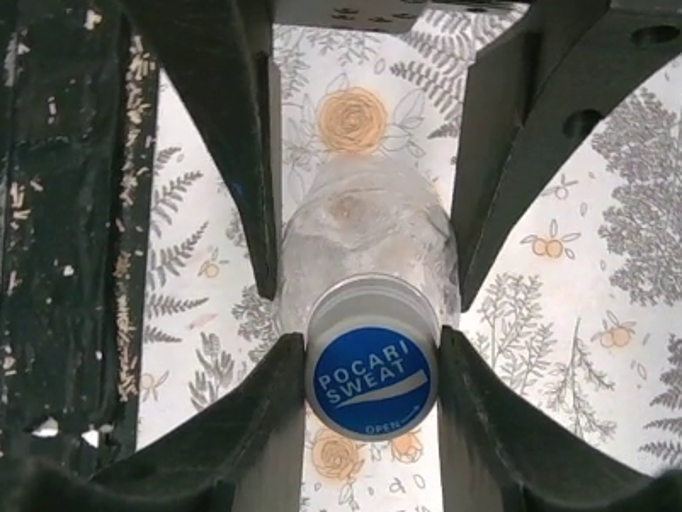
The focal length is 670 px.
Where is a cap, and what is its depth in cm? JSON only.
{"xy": [371, 335], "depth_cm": 13.5}
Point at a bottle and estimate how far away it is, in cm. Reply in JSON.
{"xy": [368, 267], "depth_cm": 16.2}
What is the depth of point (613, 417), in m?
0.367
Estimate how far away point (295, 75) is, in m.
0.385
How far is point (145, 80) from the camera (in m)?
0.401
